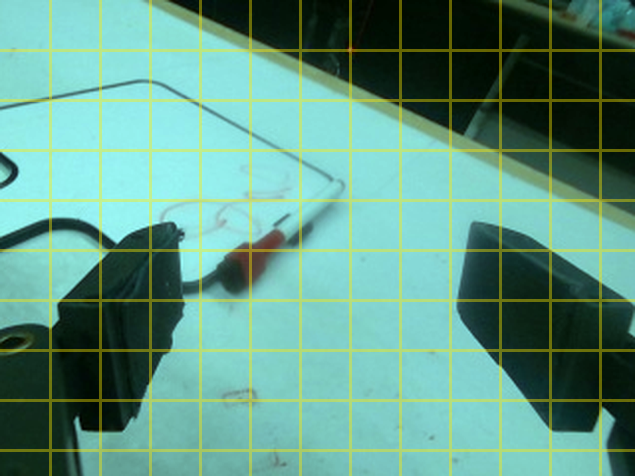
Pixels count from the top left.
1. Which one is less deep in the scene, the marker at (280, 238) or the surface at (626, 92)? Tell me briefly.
The marker at (280, 238), I think.
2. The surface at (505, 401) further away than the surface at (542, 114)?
No.
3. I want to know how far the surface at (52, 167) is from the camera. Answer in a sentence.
That's 24.3 cm.
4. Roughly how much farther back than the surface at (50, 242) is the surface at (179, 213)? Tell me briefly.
Approximately 4.0 cm.
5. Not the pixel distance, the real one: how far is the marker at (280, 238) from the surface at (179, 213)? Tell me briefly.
Looks like 6.1 cm.
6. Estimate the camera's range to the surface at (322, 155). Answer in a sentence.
I'd estimate 35.3 cm.
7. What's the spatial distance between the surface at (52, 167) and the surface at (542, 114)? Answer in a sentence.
I get 164.7 cm.
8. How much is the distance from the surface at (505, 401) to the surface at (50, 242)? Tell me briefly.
Approximately 23.3 cm.
